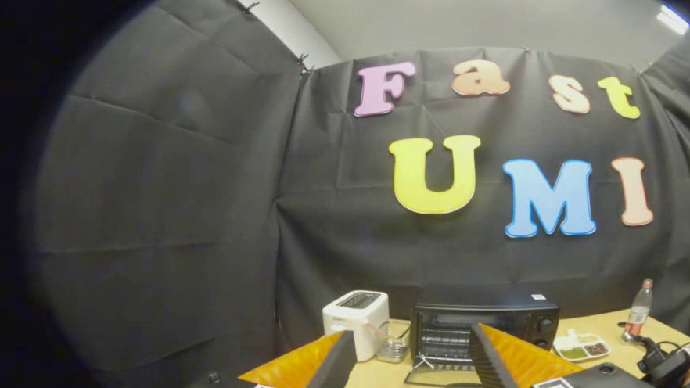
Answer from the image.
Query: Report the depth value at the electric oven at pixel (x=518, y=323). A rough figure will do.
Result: 16 in.
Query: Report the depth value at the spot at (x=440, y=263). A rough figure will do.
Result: 32 in.
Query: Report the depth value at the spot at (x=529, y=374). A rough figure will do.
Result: 2 in.
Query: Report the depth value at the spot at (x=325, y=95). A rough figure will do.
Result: 50 in.
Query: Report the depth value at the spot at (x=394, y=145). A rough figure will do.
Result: 39 in.
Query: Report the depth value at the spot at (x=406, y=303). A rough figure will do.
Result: 33 in.
